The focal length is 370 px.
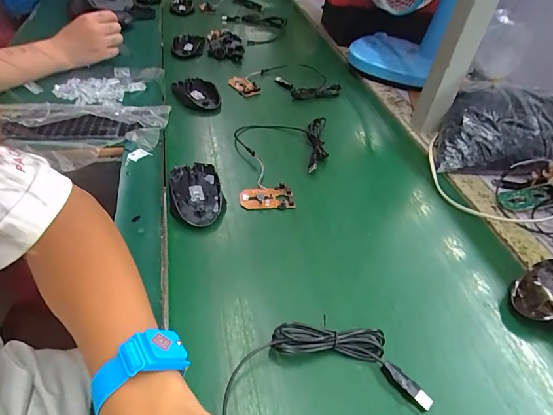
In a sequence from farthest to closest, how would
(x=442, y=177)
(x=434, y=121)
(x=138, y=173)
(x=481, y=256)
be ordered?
(x=434, y=121)
(x=442, y=177)
(x=138, y=173)
(x=481, y=256)

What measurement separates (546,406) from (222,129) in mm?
518

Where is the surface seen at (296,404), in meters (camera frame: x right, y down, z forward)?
(0.016, 0.165, 0.306)

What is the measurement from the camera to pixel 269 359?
32.5 centimetres

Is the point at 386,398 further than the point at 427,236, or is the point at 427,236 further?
the point at 427,236

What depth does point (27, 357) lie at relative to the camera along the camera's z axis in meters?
0.432

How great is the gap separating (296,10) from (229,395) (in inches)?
40.36

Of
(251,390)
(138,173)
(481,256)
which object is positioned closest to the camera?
(251,390)

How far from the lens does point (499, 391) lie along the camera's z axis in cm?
32.0

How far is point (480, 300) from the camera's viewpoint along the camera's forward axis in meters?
0.385

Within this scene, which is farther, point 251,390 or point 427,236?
point 427,236

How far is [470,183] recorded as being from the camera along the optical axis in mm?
539

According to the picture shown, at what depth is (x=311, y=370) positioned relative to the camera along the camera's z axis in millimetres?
325

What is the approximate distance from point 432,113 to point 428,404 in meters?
0.466

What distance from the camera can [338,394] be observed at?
1.029 feet

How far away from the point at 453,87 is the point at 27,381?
0.675 meters

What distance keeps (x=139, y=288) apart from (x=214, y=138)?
33.0 cm

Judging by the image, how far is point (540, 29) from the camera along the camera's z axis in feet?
1.872

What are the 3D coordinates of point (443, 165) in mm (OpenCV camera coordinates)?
(252, -64, 553)

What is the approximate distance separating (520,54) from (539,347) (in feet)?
1.592

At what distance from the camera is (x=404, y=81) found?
0.794 m

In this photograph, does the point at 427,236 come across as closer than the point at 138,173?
Yes

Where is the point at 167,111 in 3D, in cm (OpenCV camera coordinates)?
(-17.3, -15.3, 58.5)
